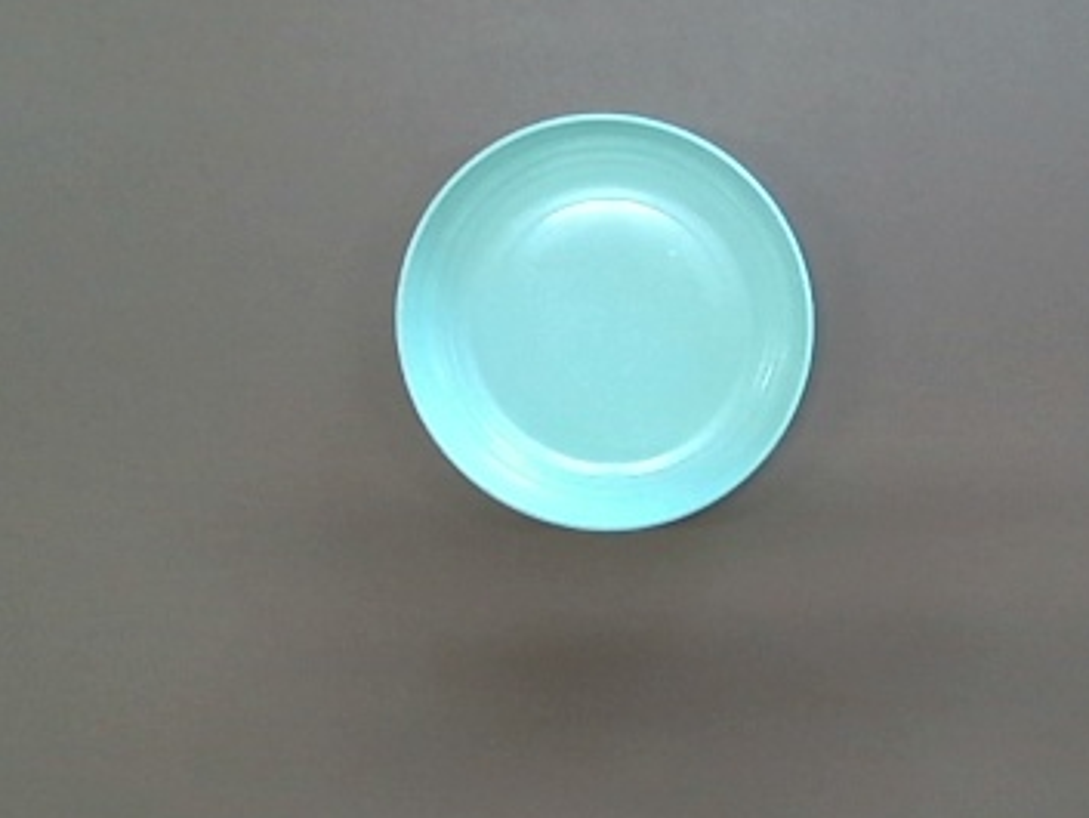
i wonder if the green plate is wider than 10 centimetres
yes
